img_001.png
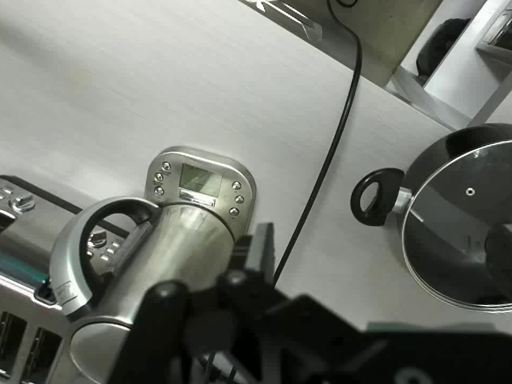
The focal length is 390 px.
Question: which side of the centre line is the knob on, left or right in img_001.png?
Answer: Left

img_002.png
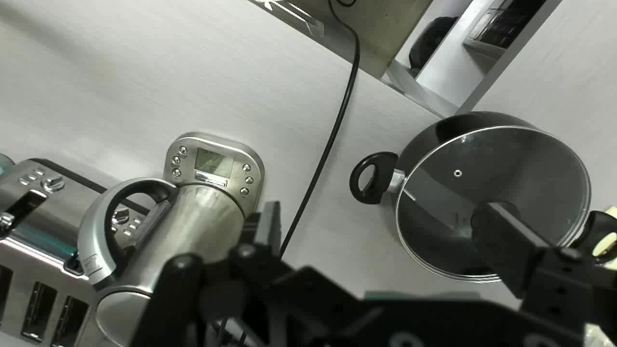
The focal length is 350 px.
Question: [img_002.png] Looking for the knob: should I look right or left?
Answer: Left

